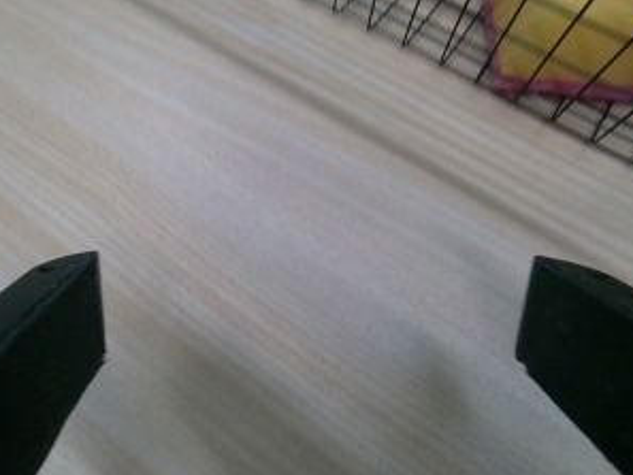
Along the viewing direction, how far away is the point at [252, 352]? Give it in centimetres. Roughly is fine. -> The depth of the point at [252, 352] is 12 cm.
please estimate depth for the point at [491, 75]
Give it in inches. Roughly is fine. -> Measured from the camera, the point at [491, 75] is 6 in away.
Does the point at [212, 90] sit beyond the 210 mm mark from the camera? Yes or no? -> no
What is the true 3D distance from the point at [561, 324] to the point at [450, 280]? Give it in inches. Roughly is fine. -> The real-world distance between the point at [561, 324] and the point at [450, 280] is approximately 2 in.
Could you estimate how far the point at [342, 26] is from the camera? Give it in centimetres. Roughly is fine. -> The point at [342, 26] lies at roughly 16 cm from the camera.
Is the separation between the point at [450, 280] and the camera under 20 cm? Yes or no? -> yes
